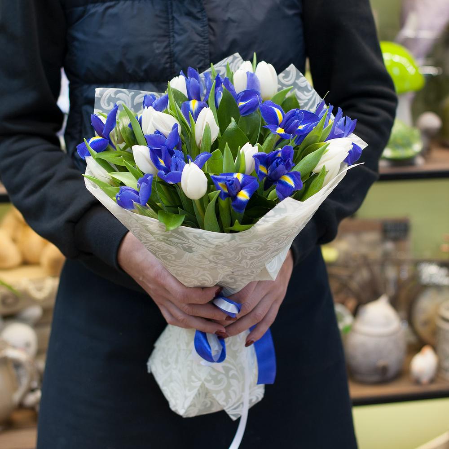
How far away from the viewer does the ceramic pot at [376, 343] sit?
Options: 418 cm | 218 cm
218 cm
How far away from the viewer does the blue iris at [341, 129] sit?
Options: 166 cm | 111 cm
111 cm
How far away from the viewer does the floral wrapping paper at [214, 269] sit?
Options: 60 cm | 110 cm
110 cm
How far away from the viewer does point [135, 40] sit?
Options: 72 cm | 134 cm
134 cm
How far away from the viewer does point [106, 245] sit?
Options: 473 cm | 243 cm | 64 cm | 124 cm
124 cm
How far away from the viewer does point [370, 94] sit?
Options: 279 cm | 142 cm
142 cm
